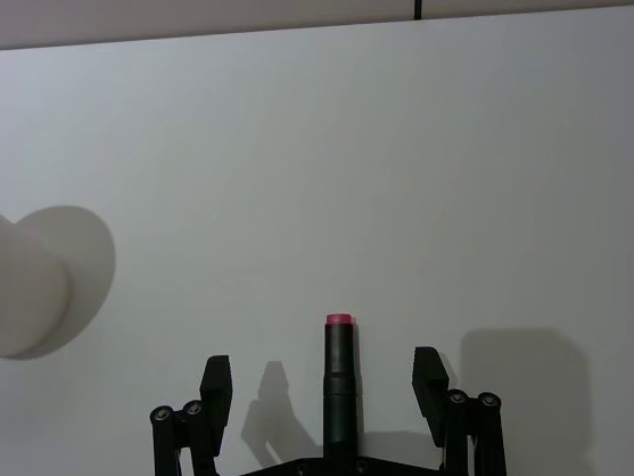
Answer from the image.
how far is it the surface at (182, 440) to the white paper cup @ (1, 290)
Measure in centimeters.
Approximately 13.1 centimeters.
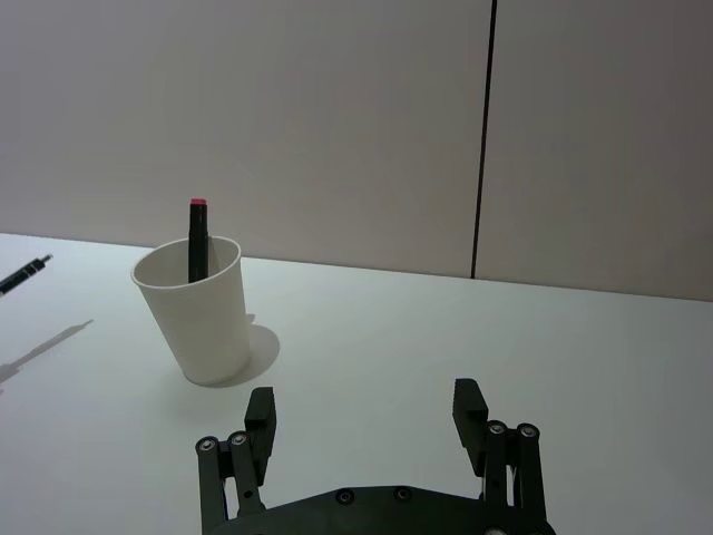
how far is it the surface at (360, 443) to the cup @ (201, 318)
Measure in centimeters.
Approximately 16.0 centimeters.
